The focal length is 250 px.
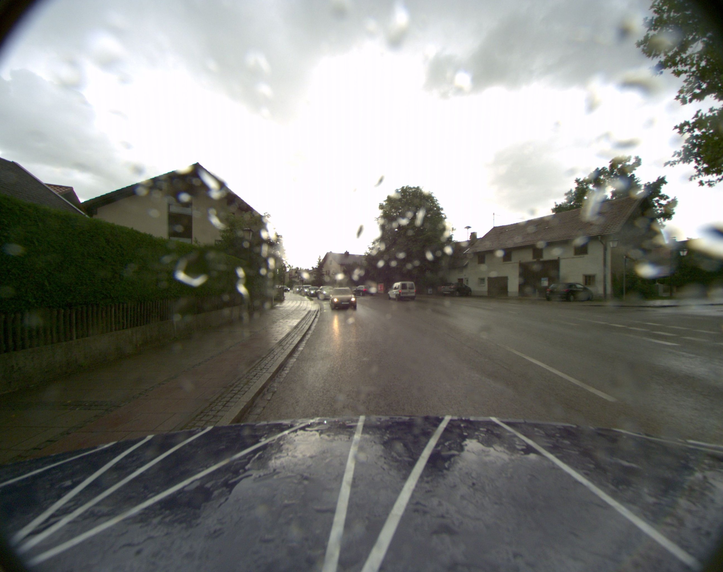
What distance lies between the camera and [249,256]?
12332 mm

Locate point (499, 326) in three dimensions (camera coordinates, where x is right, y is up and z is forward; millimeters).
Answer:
(5124, -1402, 9509)

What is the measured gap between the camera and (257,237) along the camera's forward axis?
13014mm

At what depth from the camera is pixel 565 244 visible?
902 inches

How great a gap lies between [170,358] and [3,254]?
2932mm

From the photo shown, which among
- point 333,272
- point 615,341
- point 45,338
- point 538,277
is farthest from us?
point 333,272

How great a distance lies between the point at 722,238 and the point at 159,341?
70.4m

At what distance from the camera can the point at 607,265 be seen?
2037 cm

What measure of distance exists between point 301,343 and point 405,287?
15.5 metres

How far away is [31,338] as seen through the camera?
3689 mm

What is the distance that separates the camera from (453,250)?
124ft

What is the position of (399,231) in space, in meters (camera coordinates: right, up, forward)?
(4.64, 7.36, 32.71)

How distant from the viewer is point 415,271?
31237 millimetres

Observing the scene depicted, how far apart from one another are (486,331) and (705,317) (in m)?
9.76

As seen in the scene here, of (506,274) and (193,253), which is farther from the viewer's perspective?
(506,274)

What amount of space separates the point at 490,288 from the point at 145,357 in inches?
1211

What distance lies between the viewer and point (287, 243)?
16.8 meters

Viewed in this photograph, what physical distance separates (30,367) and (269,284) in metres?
14.0

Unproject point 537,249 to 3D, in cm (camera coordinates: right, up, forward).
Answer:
(1716, 381, 2492)

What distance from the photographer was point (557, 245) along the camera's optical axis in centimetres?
2343

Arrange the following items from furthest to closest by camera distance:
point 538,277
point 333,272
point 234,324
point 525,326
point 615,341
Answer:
1. point 333,272
2. point 538,277
3. point 234,324
4. point 525,326
5. point 615,341

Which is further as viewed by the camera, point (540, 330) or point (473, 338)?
point (540, 330)

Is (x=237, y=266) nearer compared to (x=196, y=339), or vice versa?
(x=196, y=339)
